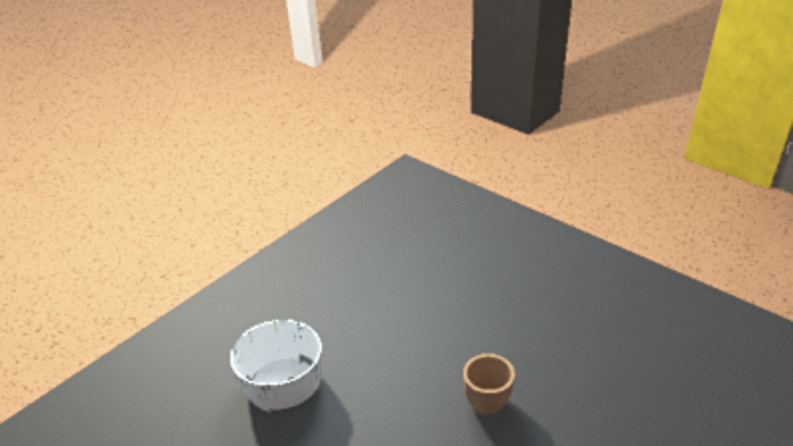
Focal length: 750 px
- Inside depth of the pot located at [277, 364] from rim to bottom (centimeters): 7 centimeters
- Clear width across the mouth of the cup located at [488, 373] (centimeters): 6 centimeters
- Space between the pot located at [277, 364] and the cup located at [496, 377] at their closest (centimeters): 19 centimeters
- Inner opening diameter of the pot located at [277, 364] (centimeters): 12 centimeters
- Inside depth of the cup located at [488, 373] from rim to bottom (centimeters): 6 centimeters
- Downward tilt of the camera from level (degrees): 37 deg
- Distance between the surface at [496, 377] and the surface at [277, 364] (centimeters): 32 centimeters
